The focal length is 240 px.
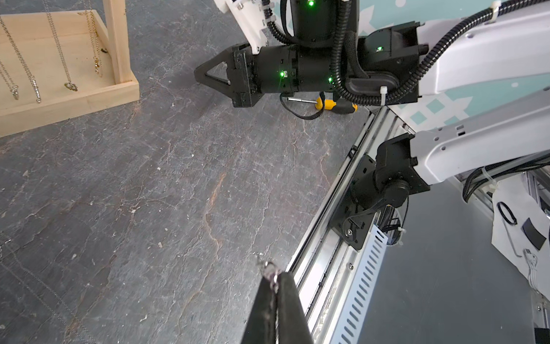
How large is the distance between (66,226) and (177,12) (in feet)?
1.419

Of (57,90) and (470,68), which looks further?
(57,90)

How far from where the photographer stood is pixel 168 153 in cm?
37.1

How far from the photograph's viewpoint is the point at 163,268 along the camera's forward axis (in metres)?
0.313

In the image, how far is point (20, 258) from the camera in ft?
0.861

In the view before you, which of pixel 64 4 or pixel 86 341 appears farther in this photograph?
pixel 64 4

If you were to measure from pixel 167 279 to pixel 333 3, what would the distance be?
0.344 m

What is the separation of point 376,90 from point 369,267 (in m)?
0.302

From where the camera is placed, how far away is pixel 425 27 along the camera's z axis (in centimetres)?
25.3

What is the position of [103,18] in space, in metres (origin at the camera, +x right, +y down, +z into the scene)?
(-0.308, -0.258, 0.414)

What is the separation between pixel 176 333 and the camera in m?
0.294

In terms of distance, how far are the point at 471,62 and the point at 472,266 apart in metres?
0.487

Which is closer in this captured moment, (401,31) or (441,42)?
(441,42)

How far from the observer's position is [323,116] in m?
0.554

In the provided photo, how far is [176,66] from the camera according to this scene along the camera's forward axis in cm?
44.0

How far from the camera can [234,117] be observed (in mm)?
448

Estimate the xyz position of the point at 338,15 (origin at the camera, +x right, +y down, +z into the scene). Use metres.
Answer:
(0.061, -0.142, 0.226)
